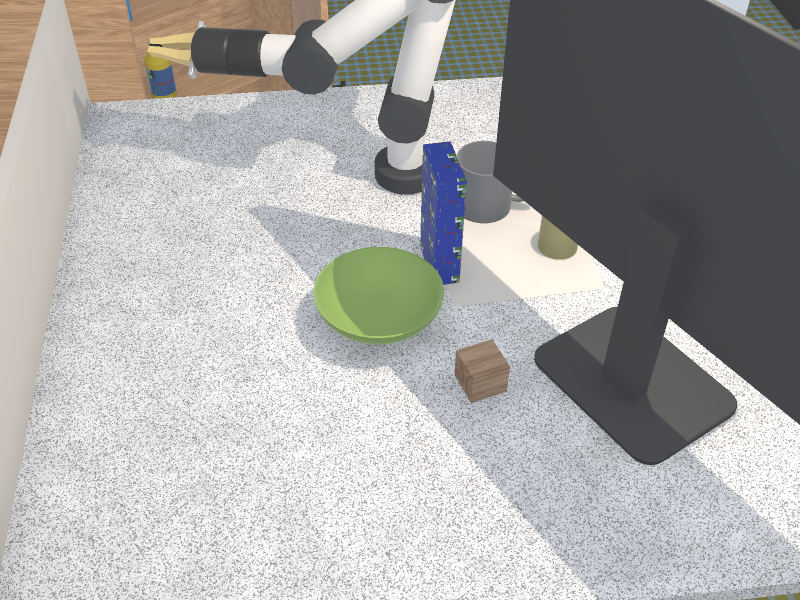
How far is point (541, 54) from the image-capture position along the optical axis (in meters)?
1.086

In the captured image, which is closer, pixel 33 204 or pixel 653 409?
pixel 653 409

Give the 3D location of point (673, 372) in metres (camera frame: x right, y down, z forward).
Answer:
(0.349, 0.093, 1.202)

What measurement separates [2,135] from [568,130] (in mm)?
1263

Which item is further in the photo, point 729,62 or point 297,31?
point 297,31

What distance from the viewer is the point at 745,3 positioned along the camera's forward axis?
2950 millimetres

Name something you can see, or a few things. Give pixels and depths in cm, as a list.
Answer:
- mug (481, 188): 137.7 cm
- cube (481, 370): 114.9 cm

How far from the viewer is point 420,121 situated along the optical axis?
4.516 feet

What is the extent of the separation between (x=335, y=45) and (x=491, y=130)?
38.4 cm

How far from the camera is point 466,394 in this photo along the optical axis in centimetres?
118.3

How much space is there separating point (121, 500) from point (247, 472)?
0.144 meters

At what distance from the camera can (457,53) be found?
3.402 m

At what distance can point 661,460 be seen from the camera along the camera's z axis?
1.109 m

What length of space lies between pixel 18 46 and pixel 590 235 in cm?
117.5

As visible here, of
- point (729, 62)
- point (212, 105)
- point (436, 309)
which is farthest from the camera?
point (212, 105)

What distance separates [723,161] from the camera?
920 millimetres

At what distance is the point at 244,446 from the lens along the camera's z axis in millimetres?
1128

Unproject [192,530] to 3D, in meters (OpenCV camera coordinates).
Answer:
(-0.231, 0.256, 1.046)
